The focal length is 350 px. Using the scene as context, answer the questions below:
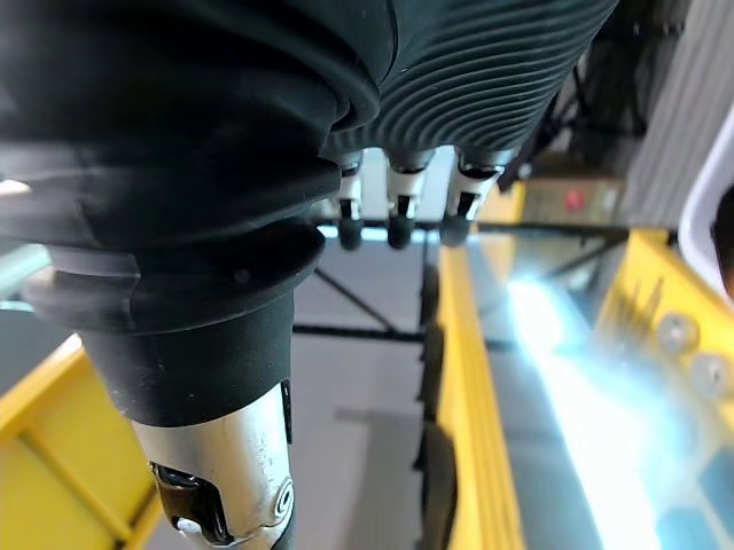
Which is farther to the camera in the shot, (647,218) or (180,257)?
(647,218)

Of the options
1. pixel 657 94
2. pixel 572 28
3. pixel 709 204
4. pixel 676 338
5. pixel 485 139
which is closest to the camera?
pixel 572 28

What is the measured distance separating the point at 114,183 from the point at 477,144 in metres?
0.11

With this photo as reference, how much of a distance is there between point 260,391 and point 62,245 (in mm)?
41

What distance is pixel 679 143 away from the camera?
3.248ft

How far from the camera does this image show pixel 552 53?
80mm

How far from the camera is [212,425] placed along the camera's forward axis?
67 millimetres

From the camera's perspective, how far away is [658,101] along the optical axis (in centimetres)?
108.3

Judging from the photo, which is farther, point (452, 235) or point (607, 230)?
point (607, 230)

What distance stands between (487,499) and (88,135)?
0.48m

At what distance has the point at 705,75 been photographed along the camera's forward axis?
0.90 metres

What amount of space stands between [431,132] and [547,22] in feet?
0.13

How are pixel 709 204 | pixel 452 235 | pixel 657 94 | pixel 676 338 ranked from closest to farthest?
pixel 452 235, pixel 709 204, pixel 676 338, pixel 657 94

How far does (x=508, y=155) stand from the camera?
12.4 centimetres

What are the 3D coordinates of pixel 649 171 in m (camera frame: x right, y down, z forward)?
(0.944, -0.381, 1.115)

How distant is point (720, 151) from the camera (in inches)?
12.78

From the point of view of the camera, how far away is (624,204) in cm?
123.2

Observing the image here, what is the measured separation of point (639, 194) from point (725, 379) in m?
0.83

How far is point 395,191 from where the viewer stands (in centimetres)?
16.8

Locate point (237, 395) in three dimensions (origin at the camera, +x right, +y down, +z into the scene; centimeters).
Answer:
(-2.3, 2.1, 6.7)

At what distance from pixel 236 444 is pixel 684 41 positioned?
4.996 ft

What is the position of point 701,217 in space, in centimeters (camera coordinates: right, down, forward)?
(35.7, -7.5, 35.5)

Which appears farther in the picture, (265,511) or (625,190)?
(625,190)
